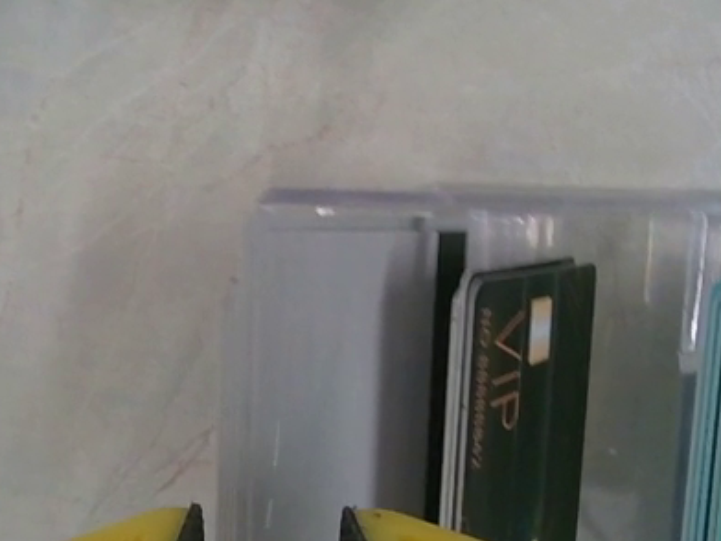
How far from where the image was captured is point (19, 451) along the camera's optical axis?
197 millimetres

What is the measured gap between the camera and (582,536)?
0.167m

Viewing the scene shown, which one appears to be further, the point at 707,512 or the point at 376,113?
the point at 376,113

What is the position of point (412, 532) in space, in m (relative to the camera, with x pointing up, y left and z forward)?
(-0.030, -0.006, 0.082)

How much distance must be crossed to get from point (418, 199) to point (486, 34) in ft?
0.132

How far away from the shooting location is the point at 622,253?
0.165 meters

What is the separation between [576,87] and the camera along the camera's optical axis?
167 millimetres

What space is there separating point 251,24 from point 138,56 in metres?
0.031

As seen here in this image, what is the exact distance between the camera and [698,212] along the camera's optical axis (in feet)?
0.538

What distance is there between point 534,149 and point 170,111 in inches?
3.51

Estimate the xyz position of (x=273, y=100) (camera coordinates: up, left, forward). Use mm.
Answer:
(42, 22, 177)

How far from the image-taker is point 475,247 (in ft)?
0.397

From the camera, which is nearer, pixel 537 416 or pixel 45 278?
pixel 537 416

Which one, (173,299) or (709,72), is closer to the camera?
(709,72)

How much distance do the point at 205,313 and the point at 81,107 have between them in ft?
0.210

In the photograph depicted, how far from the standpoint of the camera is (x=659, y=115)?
0.165m

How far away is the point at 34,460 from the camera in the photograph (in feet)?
0.644
